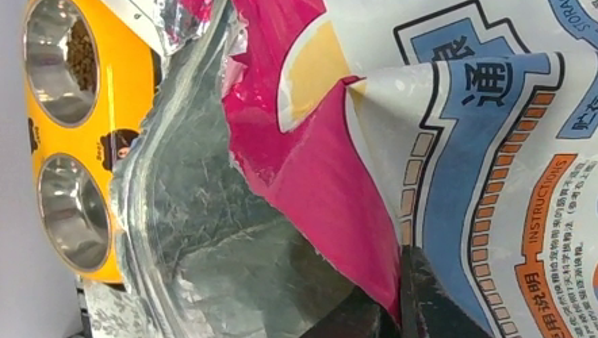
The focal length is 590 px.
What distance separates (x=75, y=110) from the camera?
2.261 ft

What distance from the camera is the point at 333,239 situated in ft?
0.385

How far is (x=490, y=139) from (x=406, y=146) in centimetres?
2.8

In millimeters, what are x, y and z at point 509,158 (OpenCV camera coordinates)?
(60, -3, 159)

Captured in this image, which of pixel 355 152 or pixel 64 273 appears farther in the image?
pixel 64 273

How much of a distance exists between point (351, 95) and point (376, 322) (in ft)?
0.187

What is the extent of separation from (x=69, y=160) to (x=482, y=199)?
61.6cm

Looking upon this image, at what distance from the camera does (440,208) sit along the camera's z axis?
0.152 meters

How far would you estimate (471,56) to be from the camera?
0.153 meters

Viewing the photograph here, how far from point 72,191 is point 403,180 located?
0.652m

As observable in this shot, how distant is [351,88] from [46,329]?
0.873 m

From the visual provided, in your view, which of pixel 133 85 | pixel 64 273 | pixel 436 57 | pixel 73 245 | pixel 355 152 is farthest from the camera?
pixel 64 273

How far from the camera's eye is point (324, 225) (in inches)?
4.66

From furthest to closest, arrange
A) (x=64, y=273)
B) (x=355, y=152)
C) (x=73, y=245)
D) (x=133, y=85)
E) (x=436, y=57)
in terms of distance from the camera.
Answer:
(x=64, y=273), (x=73, y=245), (x=133, y=85), (x=436, y=57), (x=355, y=152)

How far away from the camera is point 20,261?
2.823 ft

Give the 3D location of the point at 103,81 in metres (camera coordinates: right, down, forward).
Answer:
(-0.190, -0.087, 0.629)

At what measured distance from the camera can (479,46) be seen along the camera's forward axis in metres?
0.154

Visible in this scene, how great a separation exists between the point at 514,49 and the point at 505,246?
0.185 ft

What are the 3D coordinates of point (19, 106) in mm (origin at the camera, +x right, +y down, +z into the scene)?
(-361, -82, 848)

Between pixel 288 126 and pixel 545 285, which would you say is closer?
pixel 288 126

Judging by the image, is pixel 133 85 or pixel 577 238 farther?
pixel 133 85

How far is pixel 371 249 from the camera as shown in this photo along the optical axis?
0.389 ft

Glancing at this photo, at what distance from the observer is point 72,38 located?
2.303 feet
